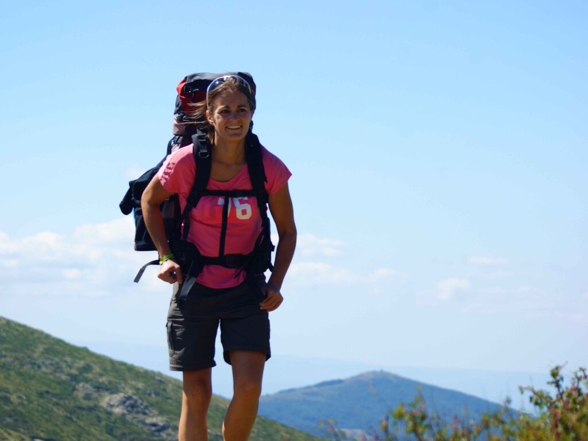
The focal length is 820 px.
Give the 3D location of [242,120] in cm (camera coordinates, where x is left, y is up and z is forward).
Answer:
(36, 69, 570)

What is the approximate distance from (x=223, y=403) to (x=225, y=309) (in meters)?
43.3

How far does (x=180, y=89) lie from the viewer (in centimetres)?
628

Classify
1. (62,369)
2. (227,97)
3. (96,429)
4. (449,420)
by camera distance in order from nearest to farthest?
(449,420) → (227,97) → (96,429) → (62,369)

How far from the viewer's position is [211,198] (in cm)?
567

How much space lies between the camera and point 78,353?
49.6 m

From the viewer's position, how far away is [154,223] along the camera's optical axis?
587 centimetres

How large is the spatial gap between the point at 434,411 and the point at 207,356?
193cm

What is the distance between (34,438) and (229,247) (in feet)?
91.4

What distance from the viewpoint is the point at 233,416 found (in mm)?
5652

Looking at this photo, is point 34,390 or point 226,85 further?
point 34,390

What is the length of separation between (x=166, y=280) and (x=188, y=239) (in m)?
0.33

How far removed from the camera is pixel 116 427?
135 ft

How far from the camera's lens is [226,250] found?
228 inches

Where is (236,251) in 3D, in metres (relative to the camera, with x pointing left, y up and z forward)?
(0.41, -0.22, 5.82)

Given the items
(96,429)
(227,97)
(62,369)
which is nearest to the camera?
(227,97)

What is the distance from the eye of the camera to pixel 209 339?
233 inches

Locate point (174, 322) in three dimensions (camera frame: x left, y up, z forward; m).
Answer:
(0.86, -0.73, 5.92)

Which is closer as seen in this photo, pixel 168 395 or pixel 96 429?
pixel 96 429

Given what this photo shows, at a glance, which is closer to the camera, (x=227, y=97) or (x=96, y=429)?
(x=227, y=97)

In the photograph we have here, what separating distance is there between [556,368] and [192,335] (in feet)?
8.40

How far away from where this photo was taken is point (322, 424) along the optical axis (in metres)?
4.46

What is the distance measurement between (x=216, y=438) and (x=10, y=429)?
445 inches
